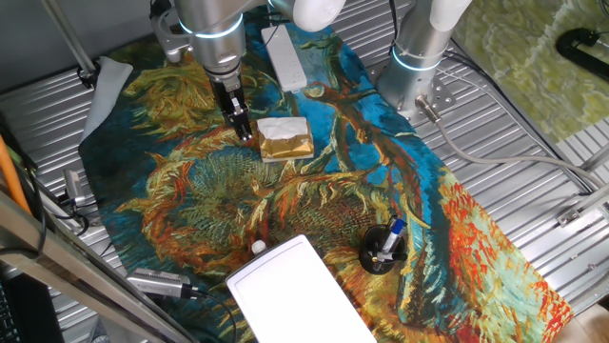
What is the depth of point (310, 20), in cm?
63.1
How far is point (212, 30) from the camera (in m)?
0.669
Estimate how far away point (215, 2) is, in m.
0.626
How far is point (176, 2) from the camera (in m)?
0.640
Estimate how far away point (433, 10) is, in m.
0.909
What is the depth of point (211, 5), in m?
0.627
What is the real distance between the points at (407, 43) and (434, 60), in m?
0.084
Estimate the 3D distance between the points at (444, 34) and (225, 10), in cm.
55.5
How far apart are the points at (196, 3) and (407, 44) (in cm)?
57.1
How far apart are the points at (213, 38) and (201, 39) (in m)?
0.027
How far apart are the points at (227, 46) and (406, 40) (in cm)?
49.2
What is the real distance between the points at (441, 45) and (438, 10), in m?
0.130
